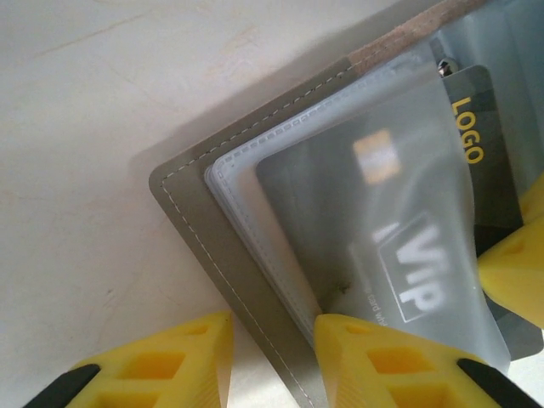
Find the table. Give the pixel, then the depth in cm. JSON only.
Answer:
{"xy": [85, 127], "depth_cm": 8.3}

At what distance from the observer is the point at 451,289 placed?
3.66 inches

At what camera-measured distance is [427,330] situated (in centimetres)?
9.4

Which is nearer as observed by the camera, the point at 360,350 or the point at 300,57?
the point at 360,350

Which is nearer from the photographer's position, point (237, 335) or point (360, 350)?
point (360, 350)

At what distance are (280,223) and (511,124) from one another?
0.237 feet

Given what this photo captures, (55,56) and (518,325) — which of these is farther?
(518,325)

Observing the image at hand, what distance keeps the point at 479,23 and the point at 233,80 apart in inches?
2.75

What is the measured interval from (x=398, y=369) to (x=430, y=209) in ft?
0.135

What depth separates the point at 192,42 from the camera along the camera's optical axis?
0.278 feet

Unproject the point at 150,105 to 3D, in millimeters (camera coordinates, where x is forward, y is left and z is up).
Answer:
(85, 31, 25)

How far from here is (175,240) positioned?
9.1 centimetres

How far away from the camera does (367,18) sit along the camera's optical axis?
0.091 m

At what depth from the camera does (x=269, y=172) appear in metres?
0.084

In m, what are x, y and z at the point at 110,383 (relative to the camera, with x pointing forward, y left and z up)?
(0.058, 0.028, -0.032)

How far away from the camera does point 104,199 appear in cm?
8.6

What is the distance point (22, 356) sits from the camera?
0.089 meters

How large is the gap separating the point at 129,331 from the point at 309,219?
0.059 m
